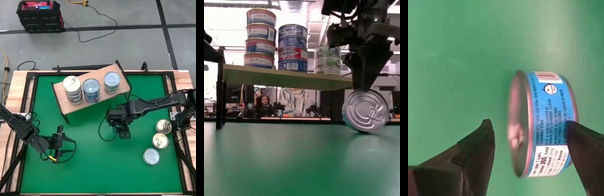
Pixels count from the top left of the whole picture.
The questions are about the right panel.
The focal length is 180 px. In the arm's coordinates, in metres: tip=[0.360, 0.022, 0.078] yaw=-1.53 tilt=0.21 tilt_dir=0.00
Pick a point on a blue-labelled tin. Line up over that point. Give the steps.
Blue-labelled tin: at (542, 122)
Spot straight below the gripper: (533, 128)
Offset right in the image ~ 0.004 m
Offset up in the image ~ 0.007 m
Image right, in the arm's axes = (cos(yaw), sin(yaw)) = (cos(-1.53), sin(-1.53)) = (0.041, -0.999)
Image up, in the arm's axes = (-sin(yaw), cos(yaw)) = (0.999, 0.041)
Move = offset right * image right + offset up * image up = 0.004 * (0.041, -0.999) + 0.007 * (0.999, 0.041) = (0.007, -0.004) m
Goal = tip + move = (0.360, 0.022) + (0.007, -0.004) = (0.367, 0.018) m
Length of the move = sqrt(0.007**2 + (-0.004)**2) = 0.008 m
Already lined up (within 0.02 m)? 0.008 < 0.02, so yes
